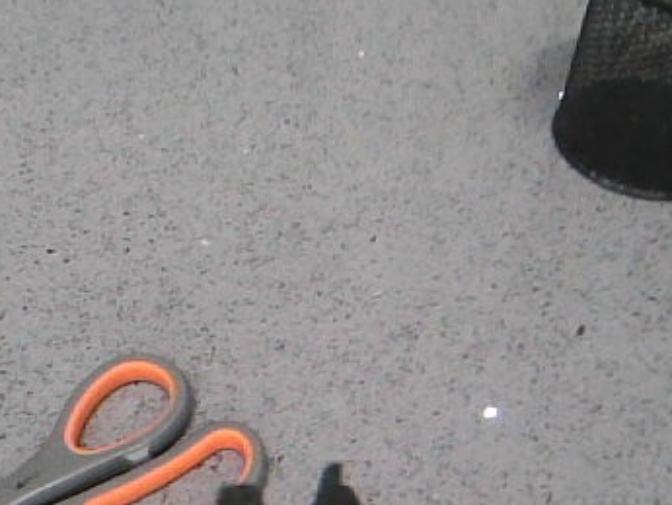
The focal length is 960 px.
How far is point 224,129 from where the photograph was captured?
44.7cm

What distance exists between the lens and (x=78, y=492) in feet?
1.04

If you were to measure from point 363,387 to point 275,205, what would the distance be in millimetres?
100

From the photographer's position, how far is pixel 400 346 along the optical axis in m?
0.37

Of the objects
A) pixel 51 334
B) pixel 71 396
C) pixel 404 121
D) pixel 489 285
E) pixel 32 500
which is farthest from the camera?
pixel 404 121

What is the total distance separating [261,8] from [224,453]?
10.53 inches

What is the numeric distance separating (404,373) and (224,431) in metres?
0.07

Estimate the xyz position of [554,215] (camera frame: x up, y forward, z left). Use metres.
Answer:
(0.016, 0.419, -0.094)

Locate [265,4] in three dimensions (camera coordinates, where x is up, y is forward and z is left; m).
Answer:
(0.132, 0.516, 0.038)

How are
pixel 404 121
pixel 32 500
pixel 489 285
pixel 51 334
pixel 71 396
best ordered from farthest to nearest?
pixel 404 121
pixel 489 285
pixel 51 334
pixel 71 396
pixel 32 500

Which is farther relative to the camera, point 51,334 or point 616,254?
point 616,254

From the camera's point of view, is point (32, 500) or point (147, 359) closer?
point (32, 500)

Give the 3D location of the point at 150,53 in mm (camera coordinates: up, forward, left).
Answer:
(100, 482, 93)

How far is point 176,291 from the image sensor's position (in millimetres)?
382

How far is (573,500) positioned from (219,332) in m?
0.14

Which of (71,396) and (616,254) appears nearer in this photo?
(71,396)

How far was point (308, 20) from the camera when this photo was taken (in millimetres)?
508

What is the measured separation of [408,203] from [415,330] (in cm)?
6.9

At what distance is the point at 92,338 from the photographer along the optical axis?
36.5 centimetres

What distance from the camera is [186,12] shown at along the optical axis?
1.663 feet

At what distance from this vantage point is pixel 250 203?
1.365ft

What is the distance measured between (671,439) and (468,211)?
0.13 m

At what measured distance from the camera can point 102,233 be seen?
0.40 metres
